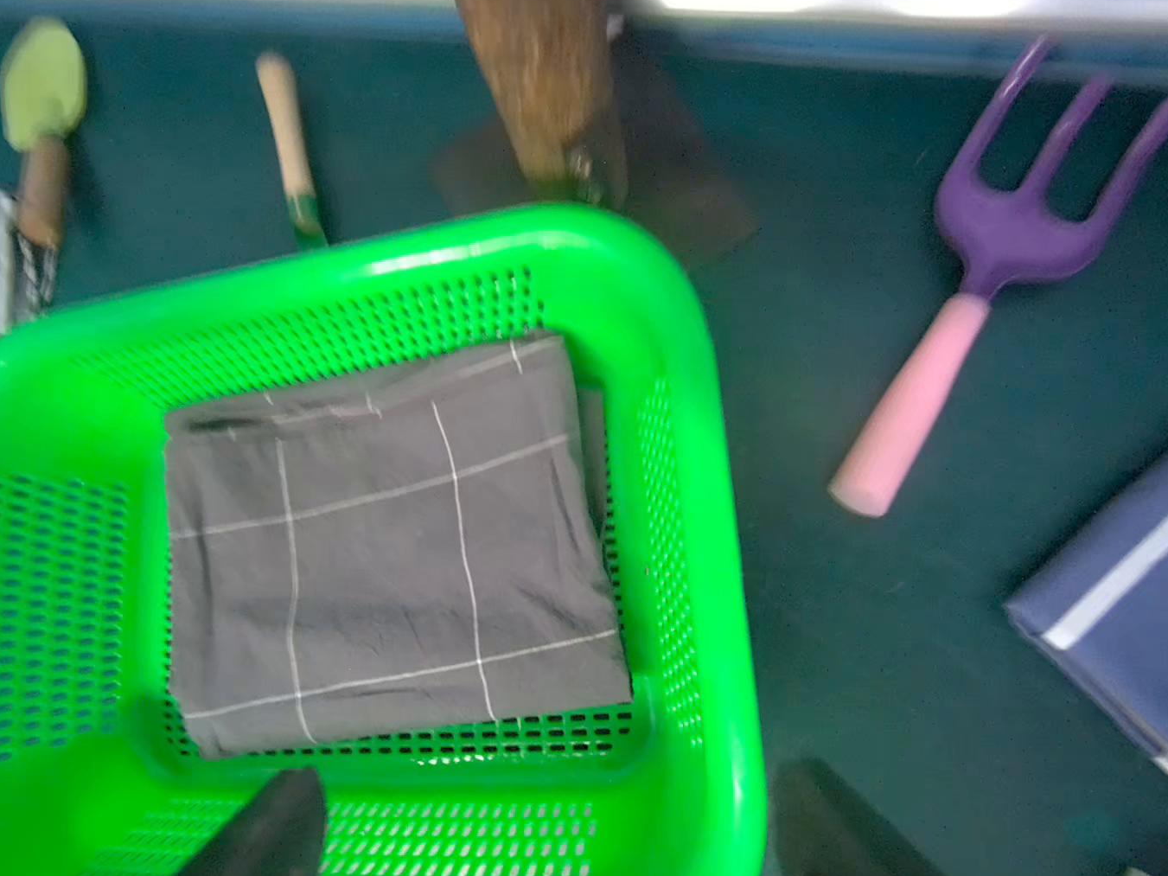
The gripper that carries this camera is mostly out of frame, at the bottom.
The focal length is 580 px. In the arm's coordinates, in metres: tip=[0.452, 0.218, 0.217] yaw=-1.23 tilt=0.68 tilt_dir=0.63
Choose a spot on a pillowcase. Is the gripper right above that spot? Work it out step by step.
Pillowcase: pixel (392, 542)
Spot straight below the gripper: (624, 683)
Offset right in the image ≈ -0.117 m
Offset up in the image ≈ 0.061 m
Image right, in the arm's axes = (cos(yaw), sin(yaw)) = (cos(-1.23), sin(-1.23)) = (0.334, -0.942)
Image up, in the arm's axes = (-sin(yaw), cos(yaw)) = (0.942, 0.334)
Move = offset right * image right + offset up * image up = -0.117 * (0.334, -0.942) + 0.061 * (0.942, 0.334) = (0.018, 0.131) m
Target = tip + move = (0.452, 0.218) + (0.018, 0.131) = (0.470, 0.349) m
Distance to move = sqrt(0.018^2 + 0.131^2) = 0.132 m
Lined up (within 0.02 m)? 0.132 >= 0.02, so no
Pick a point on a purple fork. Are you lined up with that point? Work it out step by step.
Purple fork: pixel (1011, 231)
Spot straight below the gripper: (624, 683)
Offset right in the image ≈ 0.177 m
Offset up in the image ≈ 0.187 m
Image right, in the arm's axes = (cos(yaw), sin(yaw)) = (cos(-1.23), sin(-1.23)) = (0.334, -0.942)
Image up, in the arm's axes = (-sin(yaw), cos(yaw)) = (0.942, 0.334)
Move = offset right * image right + offset up * image up = 0.177 * (0.334, -0.942) + 0.187 * (0.942, 0.334) = (0.235, -0.104) m
Target = tip + move = (0.452, 0.218) + (0.235, -0.104) = (0.687, 0.114) m
Distance to move = sqrt(0.235^2 + (-0.104)^2) = 0.257 m
Lined up (within 0.02 m)? 0.257 >= 0.02, so no
